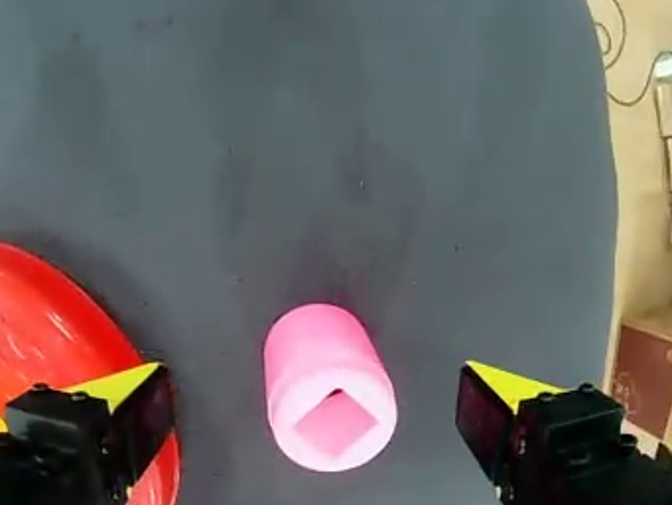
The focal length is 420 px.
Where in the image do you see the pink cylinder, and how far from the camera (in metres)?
[330,391], 0.104 metres

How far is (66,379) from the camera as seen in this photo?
123mm

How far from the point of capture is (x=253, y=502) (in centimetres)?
16.4

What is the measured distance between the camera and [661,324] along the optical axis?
96.6 centimetres

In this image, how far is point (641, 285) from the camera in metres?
1.056

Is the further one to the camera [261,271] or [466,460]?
[466,460]

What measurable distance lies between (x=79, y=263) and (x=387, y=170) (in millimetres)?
124

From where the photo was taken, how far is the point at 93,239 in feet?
0.462

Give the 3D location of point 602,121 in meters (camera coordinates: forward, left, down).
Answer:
(0.157, -0.123, -0.058)

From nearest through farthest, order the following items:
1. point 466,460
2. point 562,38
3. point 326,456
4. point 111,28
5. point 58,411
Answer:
point 58,411 < point 326,456 < point 111,28 < point 562,38 < point 466,460

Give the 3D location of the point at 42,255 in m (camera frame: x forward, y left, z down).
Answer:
(0.139, 0.118, 0.003)

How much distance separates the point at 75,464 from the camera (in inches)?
2.23

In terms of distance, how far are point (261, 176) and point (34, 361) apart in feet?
0.366

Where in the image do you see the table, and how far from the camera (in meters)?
(217, 0), 0.133 meters

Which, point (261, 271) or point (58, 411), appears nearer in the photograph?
point (58, 411)

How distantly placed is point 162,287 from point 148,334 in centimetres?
2.1

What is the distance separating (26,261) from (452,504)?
0.725 feet

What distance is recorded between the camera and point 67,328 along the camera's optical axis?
0.124 m

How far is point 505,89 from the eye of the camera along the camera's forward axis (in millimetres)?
150
